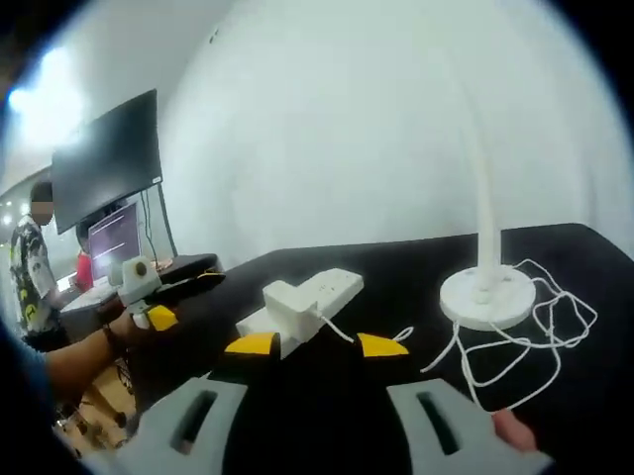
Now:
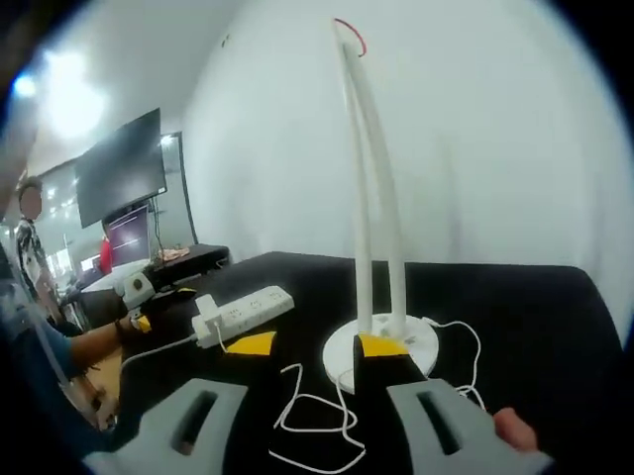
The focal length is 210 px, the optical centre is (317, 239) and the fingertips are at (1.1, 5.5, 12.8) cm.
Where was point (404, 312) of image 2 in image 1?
[502, 269]
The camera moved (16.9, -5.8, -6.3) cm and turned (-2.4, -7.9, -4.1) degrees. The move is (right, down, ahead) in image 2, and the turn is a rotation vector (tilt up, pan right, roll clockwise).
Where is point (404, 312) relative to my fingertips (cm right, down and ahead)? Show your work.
Same point in image 1: (502, 269)
Lens distortion: too large to triangulate
Estimated depth ≈ 23.0 cm
Right of the camera ≈ 10.6 cm
Down from the camera ≈ 8.9 cm
Offset = (right, down, depth) - fingertips = (10.6, 8.9, 23.0) - (1.1, 5.5, 12.8) = (9.5, 3.4, 10.2) cm
Between the fingers? no
